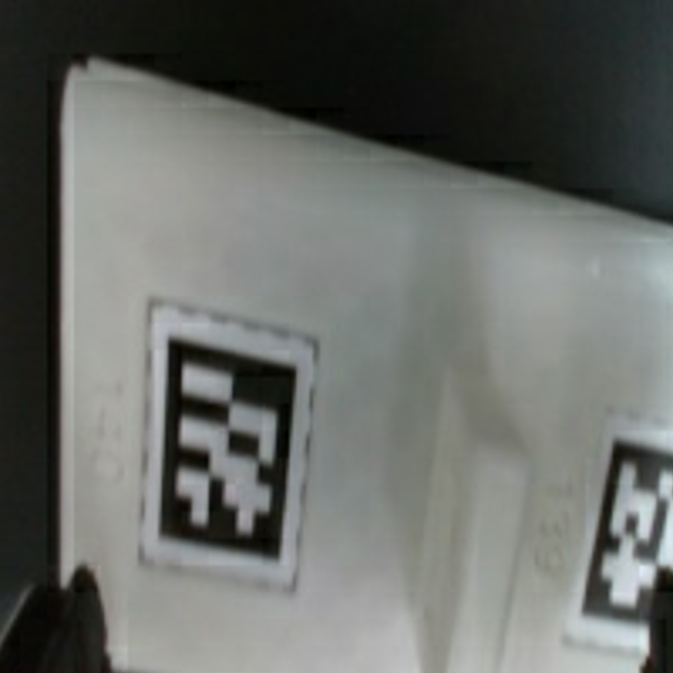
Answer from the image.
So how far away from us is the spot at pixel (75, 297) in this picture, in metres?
Approx. 0.083 m
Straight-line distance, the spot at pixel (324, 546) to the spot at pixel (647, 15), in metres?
Approx. 0.075 m
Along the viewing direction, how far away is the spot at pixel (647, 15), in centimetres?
Approx. 8.9 cm
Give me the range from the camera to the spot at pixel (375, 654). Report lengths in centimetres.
Approx. 9.6 cm
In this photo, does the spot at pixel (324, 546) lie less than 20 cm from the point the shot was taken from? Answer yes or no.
Yes
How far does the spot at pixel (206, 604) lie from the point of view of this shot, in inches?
Approx. 3.7 in
